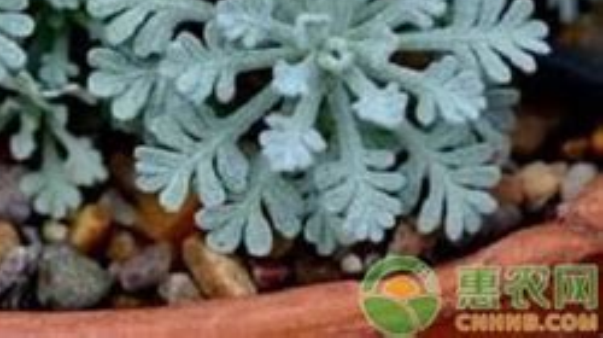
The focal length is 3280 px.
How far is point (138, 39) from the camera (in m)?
0.38
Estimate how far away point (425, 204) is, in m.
0.38
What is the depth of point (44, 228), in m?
0.40
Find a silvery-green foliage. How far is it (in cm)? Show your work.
Location: (319, 47)
Edge pixels: (92, 61), (541, 27)
Span in pixels = √((541 − 92)² + (61 − 27)²) = 450 px
True span ≈ 5.2 cm
Distance = focal length × true span / span in pixels = 3280 × 5.2 / 450 = 37.9 cm
